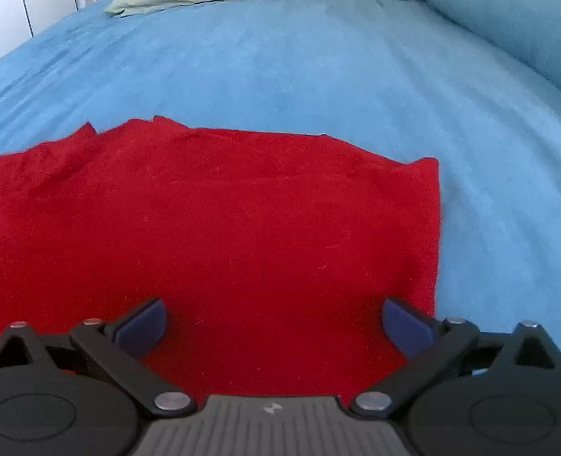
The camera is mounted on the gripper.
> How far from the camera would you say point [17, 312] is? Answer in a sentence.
From the viewpoint of this photo, point [17, 312] is 0.142 meters away.
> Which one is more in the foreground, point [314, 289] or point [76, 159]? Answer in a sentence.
Of the two, point [314, 289] and point [76, 159], the one nearest the camera is point [314, 289].
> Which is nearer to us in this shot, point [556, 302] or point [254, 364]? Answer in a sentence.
From the camera's viewpoint, the closer of point [556, 302] and point [254, 364] is point [254, 364].
